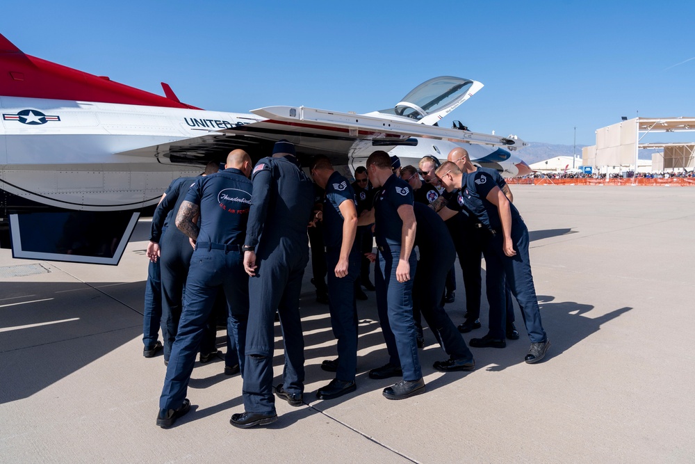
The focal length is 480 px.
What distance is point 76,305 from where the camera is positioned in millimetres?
5855

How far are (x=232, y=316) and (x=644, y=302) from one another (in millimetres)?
4817

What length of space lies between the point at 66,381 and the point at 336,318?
2.14 metres

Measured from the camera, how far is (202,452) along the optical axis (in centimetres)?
268

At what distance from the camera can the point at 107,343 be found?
450 centimetres

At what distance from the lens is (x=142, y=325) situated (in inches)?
200

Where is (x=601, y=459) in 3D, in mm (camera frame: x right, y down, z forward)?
(1350, 1208, 2537)

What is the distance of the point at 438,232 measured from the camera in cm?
383

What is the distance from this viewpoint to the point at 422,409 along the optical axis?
3152mm

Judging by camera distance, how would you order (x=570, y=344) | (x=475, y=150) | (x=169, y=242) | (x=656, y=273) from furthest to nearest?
(x=475, y=150), (x=656, y=273), (x=570, y=344), (x=169, y=242)

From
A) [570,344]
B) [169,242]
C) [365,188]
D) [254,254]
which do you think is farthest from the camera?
[365,188]

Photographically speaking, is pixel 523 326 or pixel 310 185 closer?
pixel 310 185

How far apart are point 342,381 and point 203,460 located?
112 cm

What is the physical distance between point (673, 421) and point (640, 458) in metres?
0.55

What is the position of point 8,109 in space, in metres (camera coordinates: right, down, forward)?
(-3.66, -1.32, 5.16)

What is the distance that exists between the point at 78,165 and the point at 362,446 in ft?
14.9

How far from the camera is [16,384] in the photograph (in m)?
3.59

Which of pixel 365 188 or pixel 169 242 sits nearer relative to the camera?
pixel 169 242

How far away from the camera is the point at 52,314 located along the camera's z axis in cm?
547

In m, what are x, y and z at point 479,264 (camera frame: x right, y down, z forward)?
(1.39, 0.33, 5.00)

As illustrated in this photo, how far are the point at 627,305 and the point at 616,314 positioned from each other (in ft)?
1.45

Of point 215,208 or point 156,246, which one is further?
point 156,246

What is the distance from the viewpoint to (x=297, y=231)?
10.3 ft
